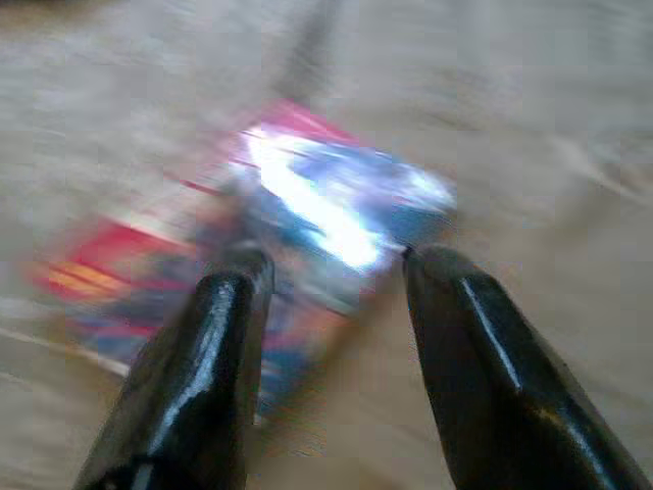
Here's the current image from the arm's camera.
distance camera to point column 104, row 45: 33.4 cm
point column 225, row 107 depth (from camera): 29.2 cm
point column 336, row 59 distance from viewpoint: 32.5 cm
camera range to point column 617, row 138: 28.1 cm
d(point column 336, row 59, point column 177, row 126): 13.7 cm
